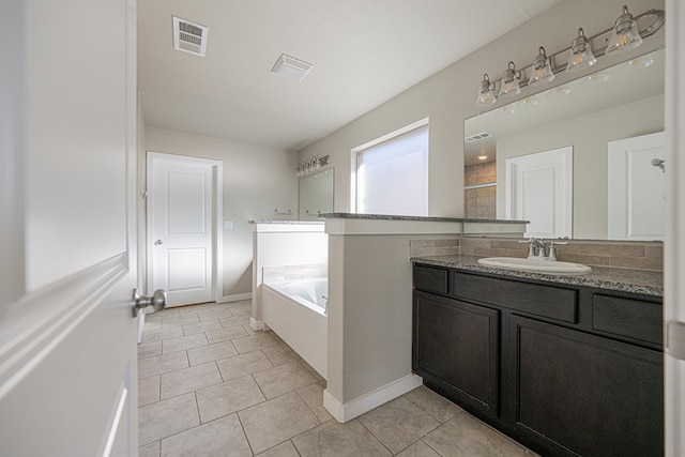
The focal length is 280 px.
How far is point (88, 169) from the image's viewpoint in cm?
33

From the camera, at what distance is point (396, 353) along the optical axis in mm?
1800

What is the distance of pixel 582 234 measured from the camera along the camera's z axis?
62.2 inches

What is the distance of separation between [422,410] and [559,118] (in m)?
1.95

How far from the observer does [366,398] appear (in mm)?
1659

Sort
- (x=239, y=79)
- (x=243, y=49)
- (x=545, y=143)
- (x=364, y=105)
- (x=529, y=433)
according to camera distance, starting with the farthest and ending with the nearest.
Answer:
(x=364, y=105) → (x=239, y=79) → (x=243, y=49) → (x=545, y=143) → (x=529, y=433)

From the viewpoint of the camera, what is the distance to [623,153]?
56.6 inches

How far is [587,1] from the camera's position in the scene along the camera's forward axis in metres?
1.55

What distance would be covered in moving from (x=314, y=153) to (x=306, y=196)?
70 cm

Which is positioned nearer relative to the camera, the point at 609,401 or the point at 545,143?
the point at 609,401

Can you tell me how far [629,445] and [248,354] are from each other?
2323mm

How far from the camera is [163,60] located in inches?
88.0

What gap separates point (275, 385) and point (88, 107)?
6.62 ft

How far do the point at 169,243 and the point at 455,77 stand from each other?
3875mm

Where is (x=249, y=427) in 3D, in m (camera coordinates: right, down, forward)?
(-0.51, 1.10, 1.53)

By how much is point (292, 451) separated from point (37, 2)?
1729 mm

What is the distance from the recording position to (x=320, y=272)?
319cm

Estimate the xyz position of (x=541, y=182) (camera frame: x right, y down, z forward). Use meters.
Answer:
(1.26, -0.29, 1.76)

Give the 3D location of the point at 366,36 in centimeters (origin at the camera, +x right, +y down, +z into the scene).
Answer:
(17, -134, 194)

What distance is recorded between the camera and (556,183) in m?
1.69

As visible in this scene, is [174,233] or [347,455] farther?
[174,233]

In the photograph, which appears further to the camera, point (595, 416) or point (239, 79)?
point (239, 79)

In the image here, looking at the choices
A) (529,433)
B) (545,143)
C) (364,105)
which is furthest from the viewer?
(364,105)
